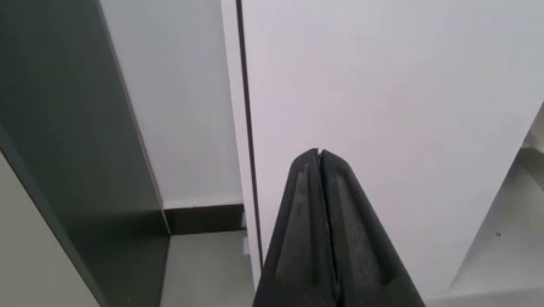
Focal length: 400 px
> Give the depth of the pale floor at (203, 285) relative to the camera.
It's about 660mm away.
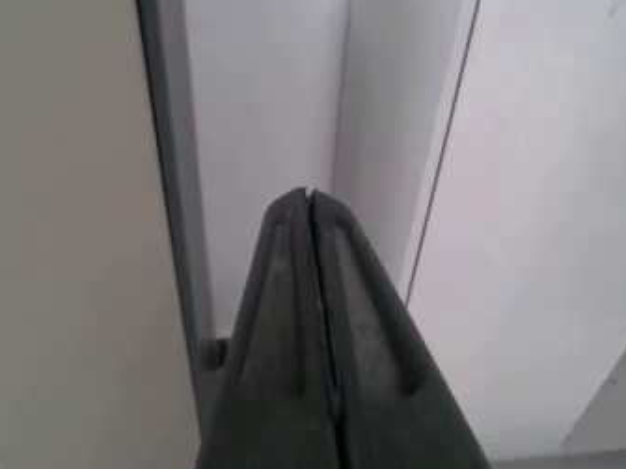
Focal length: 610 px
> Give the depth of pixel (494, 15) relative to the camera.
It's about 353mm away.
